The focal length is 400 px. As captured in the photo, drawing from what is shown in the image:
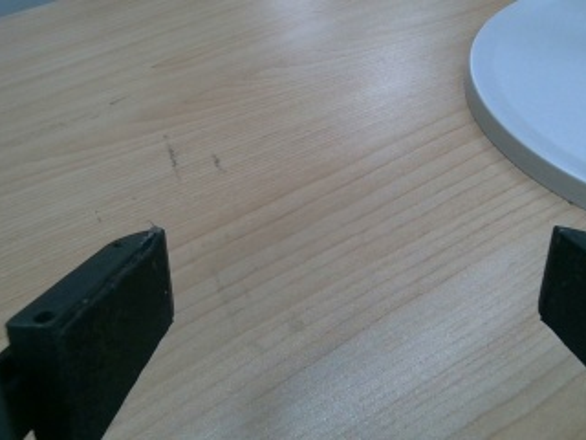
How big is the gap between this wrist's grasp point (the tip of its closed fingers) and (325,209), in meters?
0.069

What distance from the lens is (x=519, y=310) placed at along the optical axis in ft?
0.456

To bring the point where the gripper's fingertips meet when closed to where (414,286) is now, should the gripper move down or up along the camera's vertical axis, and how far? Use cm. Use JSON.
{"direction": "down", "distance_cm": 1.8}

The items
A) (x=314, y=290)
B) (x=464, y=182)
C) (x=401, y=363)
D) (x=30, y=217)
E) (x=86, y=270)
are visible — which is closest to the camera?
(x=86, y=270)

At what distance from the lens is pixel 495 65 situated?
8.28 inches

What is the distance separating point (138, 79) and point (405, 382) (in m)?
0.252

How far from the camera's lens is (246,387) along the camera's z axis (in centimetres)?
13.8

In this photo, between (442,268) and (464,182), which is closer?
(442,268)

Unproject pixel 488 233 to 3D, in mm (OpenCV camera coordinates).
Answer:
(81, 6, 160)

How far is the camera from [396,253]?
0.161 meters

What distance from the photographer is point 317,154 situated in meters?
0.204

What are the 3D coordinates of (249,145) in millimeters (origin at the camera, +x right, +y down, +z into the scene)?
(-23, -40, 216)

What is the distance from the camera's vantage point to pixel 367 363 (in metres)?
0.136

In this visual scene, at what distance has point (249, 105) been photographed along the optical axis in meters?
0.238

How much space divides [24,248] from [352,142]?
16.8 centimetres

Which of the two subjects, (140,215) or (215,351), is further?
(140,215)

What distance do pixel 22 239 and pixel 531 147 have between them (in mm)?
242

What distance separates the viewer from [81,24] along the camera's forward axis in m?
0.342

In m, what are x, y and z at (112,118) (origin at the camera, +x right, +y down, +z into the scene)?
(-0.111, -0.063, 0.250)

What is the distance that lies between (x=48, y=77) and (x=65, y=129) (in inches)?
2.88

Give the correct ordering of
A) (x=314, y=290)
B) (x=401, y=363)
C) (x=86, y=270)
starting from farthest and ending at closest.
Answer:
(x=314, y=290)
(x=401, y=363)
(x=86, y=270)

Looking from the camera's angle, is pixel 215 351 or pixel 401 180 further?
pixel 401 180

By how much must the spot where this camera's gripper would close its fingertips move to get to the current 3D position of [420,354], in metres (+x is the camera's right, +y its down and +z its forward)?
(0.029, 0.039, 0.023)

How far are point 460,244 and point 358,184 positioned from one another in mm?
54

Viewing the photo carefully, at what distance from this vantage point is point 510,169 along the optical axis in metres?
0.179

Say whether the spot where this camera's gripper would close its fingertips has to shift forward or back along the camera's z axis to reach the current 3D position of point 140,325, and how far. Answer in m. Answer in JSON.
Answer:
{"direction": "back", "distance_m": 0.033}

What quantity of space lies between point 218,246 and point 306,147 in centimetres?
7.1
